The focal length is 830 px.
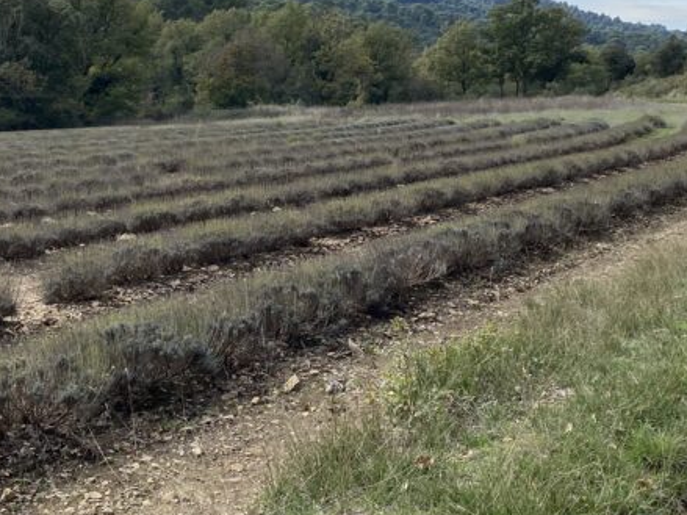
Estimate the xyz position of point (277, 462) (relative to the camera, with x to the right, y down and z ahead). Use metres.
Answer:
(-0.49, 1.49, 6.55)

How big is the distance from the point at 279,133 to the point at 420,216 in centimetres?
2472

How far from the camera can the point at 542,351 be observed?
312 inches

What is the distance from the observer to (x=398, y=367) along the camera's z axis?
815cm

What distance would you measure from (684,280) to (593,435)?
4.98m

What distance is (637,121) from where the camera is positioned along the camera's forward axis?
137 feet

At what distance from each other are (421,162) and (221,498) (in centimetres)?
2006

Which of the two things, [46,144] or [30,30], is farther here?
[30,30]

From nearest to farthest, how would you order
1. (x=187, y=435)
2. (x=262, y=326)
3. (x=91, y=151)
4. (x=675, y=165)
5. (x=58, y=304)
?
1. (x=187, y=435)
2. (x=262, y=326)
3. (x=58, y=304)
4. (x=675, y=165)
5. (x=91, y=151)

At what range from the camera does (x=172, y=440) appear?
294 inches

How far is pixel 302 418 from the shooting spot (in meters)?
7.88

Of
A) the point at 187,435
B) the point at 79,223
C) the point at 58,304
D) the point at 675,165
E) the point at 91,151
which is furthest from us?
the point at 91,151

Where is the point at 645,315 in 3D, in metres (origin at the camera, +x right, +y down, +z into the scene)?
(3.05, 0.55, 8.48)

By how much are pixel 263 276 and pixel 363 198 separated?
23.4ft

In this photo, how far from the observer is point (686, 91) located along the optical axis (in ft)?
243

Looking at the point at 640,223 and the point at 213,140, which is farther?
the point at 213,140

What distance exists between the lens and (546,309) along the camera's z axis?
31.9ft

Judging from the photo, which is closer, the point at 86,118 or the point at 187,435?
the point at 187,435

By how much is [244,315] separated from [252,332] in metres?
0.21

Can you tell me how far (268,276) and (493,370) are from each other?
184 inches

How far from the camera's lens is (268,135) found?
40135mm

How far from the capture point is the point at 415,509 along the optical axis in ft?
16.3

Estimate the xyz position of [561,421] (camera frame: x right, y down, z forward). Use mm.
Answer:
(1518, 1107, 5972)
